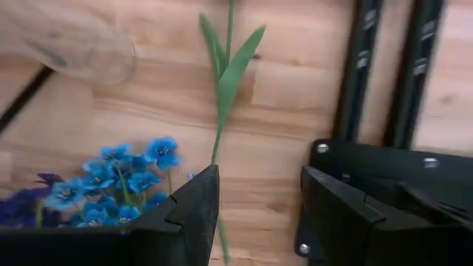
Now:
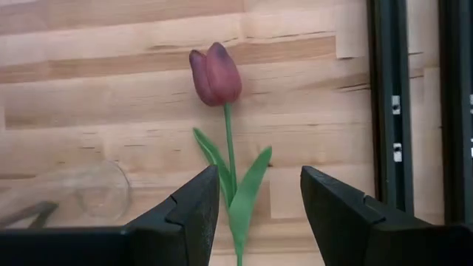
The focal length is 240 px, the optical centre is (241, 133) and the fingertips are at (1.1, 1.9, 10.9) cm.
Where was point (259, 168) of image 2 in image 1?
[250, 48]
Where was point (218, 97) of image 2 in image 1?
out of view
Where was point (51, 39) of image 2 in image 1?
out of view
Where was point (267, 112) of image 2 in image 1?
[265, 10]
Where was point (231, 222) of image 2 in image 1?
[219, 94]
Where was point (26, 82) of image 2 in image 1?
out of view
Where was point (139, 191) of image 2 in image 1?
[143, 61]
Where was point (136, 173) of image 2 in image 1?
[143, 45]
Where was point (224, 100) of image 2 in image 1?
out of view
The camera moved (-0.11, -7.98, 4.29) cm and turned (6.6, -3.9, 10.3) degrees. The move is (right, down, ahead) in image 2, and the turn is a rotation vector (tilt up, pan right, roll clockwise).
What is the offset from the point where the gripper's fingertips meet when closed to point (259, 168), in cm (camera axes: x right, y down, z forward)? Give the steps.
In image 1: (250, 48)
Lens distortion: small
With the camera's turn undone = (250, 48) rotated by (-6.6, 3.9, -10.3) degrees = (253, 76)
Parallax in y = 76 - 168 = -92 px
Pixels from centre = 76 - 133 = -57 px
Depth = (focal length * move down - pixels from centre * move ahead) / parallax = (240 * (-7.98) - (-57) * 4.29) / (-92) = (-1915.2 - (-244.53)) / (-92) = -1670.67 / (-92) = 18.2 cm
Right of the camera = (x - centre x) * depth / focal length = (259 - 241) * 18.2 / 240 = 1.4 cm
Down from the camera = (y - centre y) * depth / focal length = (168 - 133) * 18.2 / 240 = 2.7 cm
From the fingertips = (right, down, depth) - fingertips = (1.4, 2.7, 18.2) - (1.1, 1.9, 10.9) = (0.3, 0.8, 7.3) cm
Is that point where the fingertips would close? no
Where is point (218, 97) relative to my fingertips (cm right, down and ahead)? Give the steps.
In image 1: out of view, so can't triangulate
Depth: about 18.0 cm
Right of the camera = (x - centre x) * depth / focal length = (218 - 241) * 18.0 / 240 = -1.7 cm
Down from the camera = (y - centre y) * depth / focal length = (97 - 133) * 18.0 / 240 = -2.7 cm
From the fingertips = (right, down, depth) - fingertips = (-1.7, -2.7, 18.0) - (1.1, 1.9, 10.9) = (-2.8, -4.6, 7.1) cm
Is that point where the fingertips would close? no
